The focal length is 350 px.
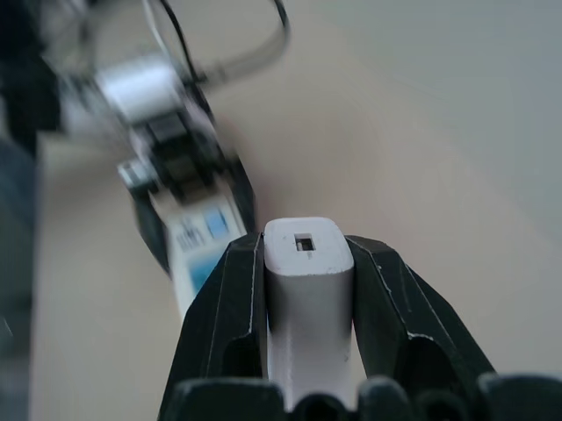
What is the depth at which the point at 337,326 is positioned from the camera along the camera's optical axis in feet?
0.281

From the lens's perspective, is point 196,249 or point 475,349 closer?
point 475,349

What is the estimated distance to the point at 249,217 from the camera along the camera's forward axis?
0.838ft

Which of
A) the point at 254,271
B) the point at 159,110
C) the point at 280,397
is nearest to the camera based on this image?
the point at 280,397

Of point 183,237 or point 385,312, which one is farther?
point 183,237

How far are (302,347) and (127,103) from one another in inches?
7.23

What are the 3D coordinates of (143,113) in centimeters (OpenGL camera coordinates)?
(-8.2, 6.1, -21.5)

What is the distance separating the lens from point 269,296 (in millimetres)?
83

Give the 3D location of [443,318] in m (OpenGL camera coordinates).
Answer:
(0.031, -0.020, -0.063)

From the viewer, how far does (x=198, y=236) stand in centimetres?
24.3

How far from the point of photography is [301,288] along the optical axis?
79 mm

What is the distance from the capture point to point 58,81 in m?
0.283

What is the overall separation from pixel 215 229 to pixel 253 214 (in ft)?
0.104

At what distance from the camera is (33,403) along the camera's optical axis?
0.236 m

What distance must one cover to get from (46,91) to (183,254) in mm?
189

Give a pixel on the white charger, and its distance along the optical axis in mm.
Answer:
[309, 290], 80 mm

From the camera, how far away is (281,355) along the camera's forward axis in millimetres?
90

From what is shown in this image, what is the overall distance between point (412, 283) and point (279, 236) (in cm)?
3.6
